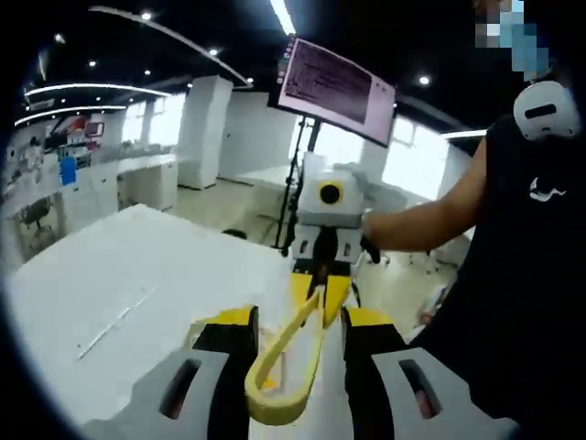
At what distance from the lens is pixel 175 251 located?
580mm

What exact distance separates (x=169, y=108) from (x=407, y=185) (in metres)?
6.65

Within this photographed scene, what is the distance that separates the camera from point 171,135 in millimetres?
3885

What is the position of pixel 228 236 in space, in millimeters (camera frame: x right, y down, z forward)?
(-299, 56, 775)

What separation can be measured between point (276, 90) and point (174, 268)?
2.262 ft

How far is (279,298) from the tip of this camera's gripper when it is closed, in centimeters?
43.1

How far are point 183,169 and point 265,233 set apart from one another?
2.67 metres

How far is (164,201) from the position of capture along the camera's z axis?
8.064 feet

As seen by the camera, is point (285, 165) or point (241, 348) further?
point (285, 165)

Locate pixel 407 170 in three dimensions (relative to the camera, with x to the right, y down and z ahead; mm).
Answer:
(2721, -1347, 4198)

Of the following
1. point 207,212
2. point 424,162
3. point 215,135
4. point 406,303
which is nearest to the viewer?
point 406,303

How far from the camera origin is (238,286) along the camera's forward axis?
52.5cm

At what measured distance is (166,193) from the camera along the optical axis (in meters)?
2.46

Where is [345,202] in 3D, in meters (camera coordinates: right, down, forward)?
(0.053, -0.025, 0.218)

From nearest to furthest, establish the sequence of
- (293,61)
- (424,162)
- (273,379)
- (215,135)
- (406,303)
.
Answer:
1. (273,379)
2. (293,61)
3. (406,303)
4. (215,135)
5. (424,162)

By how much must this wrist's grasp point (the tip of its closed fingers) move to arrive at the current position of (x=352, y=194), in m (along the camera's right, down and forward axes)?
(0.064, -0.084, 0.091)

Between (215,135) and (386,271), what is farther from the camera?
(215,135)

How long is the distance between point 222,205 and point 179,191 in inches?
50.57

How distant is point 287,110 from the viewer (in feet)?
2.00

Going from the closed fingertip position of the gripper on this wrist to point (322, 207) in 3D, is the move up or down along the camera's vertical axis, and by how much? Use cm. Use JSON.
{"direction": "up", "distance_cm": 6.9}

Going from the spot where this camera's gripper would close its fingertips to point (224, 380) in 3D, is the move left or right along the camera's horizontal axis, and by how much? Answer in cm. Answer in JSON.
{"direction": "left", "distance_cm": 2.2}

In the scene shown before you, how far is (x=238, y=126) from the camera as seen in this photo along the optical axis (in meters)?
4.30

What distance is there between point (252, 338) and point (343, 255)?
0.449ft

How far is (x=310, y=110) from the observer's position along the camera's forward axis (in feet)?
2.10

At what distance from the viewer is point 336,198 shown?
217 mm

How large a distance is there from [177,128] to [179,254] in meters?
4.97
